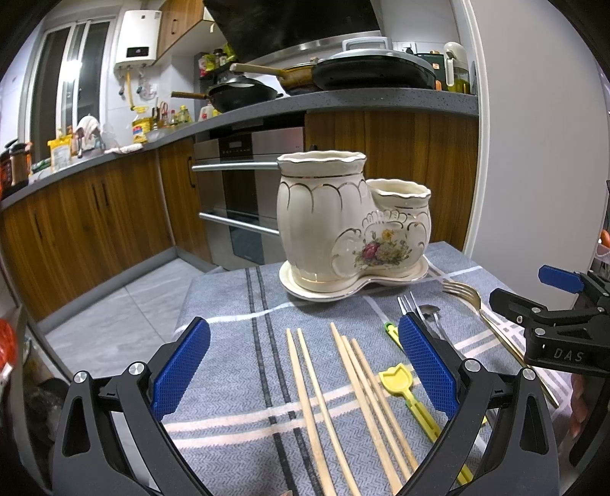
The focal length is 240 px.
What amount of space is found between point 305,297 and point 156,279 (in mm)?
1318

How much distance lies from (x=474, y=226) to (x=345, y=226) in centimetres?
29.9

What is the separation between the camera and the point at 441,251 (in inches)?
13.65

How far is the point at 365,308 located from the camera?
0.245m

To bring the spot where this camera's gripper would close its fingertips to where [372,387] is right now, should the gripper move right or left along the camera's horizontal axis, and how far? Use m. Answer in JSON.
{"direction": "right", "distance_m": 0.053}

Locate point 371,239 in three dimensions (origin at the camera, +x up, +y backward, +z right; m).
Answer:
(0.012, -0.222, 0.064)

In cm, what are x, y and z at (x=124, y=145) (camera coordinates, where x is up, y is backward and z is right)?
(77.4, -118.6, -130.5)

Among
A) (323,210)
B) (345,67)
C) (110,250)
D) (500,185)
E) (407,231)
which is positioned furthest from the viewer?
(110,250)

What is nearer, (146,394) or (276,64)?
(146,394)

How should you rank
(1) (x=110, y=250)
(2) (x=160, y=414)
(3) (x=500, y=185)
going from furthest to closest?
(1) (x=110, y=250) → (3) (x=500, y=185) → (2) (x=160, y=414)

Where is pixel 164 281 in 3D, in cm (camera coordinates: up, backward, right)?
(-16.5, -118.8, -81.6)

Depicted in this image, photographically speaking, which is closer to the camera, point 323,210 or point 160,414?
point 160,414

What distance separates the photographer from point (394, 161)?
0.473 m

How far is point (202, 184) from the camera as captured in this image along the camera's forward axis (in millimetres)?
929

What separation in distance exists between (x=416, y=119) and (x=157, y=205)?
1387mm

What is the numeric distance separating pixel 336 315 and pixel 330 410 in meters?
0.109

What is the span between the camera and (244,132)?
2.266 ft

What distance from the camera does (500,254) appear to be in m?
0.302

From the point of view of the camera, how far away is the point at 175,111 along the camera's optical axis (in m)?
1.293

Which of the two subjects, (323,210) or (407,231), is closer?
(323,210)

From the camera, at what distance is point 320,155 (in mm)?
240

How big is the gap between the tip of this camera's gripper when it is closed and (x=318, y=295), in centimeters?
10.6

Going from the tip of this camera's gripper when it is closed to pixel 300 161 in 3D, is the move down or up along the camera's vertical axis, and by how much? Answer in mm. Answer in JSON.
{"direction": "up", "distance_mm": 110}

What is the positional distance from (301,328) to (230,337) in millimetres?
70

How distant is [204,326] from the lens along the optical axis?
10.1 centimetres

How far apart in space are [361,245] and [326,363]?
0.368 feet

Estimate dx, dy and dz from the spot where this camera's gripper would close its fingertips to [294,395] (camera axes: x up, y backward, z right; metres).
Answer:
(-0.074, -0.026, -0.008)
